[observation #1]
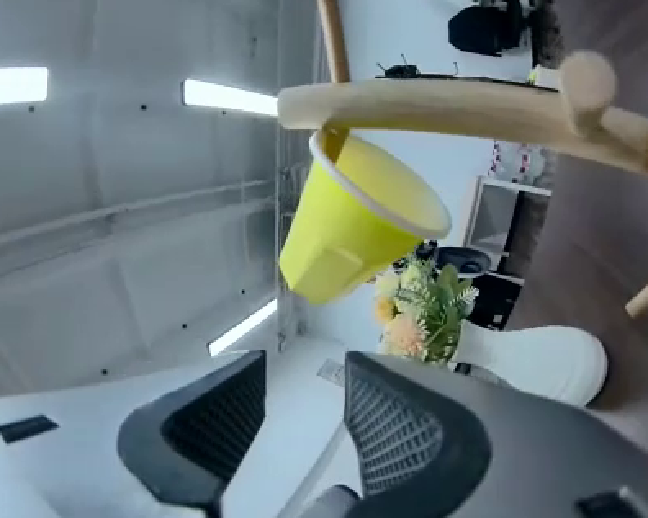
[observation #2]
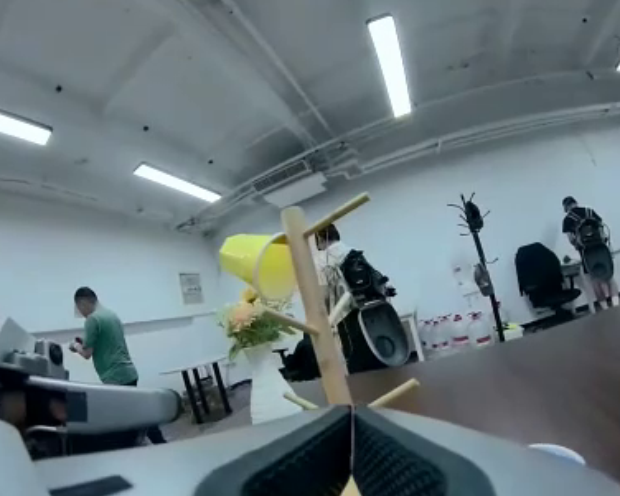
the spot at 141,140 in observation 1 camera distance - 6.2ft.
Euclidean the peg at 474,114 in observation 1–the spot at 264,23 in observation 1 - 14.3ft.
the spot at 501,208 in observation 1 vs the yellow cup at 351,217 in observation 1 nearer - The yellow cup at 351,217 in observation 1.
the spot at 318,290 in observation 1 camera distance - 0.4ft.
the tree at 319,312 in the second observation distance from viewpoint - 0.7ft.
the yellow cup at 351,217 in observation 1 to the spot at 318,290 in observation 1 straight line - 0.2ft.
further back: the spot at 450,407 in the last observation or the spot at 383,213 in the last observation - The spot at 383,213 in the last observation.
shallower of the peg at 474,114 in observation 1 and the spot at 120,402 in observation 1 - The peg at 474,114 in observation 1.
